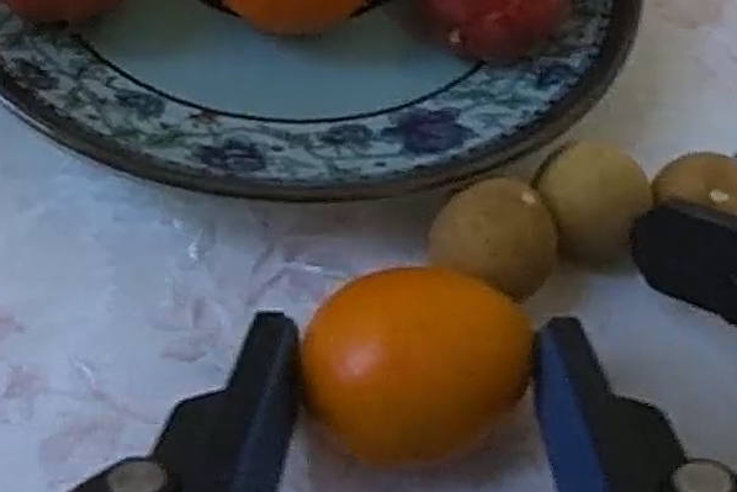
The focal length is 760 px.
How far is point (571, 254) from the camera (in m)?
0.14
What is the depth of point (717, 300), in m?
0.12
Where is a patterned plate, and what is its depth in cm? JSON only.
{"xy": [170, 86], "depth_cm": 14.9}
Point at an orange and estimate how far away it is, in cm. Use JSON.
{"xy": [417, 359], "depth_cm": 10.3}
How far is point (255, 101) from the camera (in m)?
0.15
